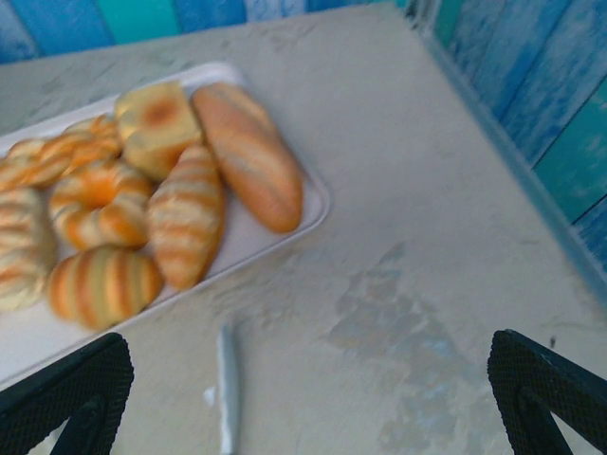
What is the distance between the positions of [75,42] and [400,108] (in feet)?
1.456

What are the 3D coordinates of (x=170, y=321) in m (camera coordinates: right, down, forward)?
(-0.114, 0.083, 0.318)

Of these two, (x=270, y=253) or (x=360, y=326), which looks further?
(x=270, y=253)

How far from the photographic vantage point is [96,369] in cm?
8.2

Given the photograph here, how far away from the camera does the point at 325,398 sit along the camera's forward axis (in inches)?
11.33

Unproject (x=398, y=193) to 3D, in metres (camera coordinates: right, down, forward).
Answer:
(0.097, -0.032, 0.381)

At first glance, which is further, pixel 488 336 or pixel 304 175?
pixel 304 175

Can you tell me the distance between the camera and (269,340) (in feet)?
1.016

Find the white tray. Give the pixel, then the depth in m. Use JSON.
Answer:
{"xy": [27, 341], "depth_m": 0.307}

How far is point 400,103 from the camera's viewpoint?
44.5cm

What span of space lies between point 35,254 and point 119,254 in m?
0.073

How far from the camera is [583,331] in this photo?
0.312 m

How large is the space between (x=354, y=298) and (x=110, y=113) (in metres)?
0.344

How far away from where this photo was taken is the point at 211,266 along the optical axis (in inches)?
13.37

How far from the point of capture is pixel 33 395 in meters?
0.065

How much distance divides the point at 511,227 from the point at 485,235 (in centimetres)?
3.0

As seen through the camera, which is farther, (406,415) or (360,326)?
(360,326)

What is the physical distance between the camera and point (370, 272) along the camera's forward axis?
0.339m
